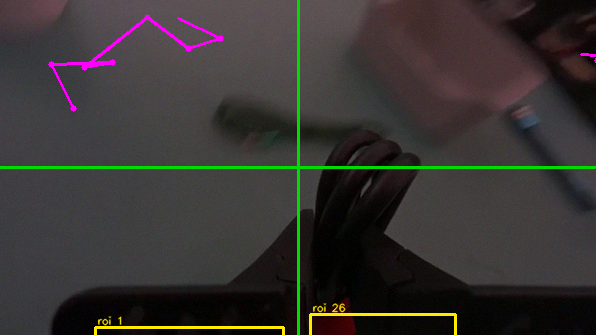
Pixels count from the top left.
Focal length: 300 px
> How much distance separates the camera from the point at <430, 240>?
14in
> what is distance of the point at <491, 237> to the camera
16in
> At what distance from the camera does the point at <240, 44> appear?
14in
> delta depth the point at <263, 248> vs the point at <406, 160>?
7in
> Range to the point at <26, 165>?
9in
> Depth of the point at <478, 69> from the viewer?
17in
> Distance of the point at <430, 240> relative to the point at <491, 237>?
5in
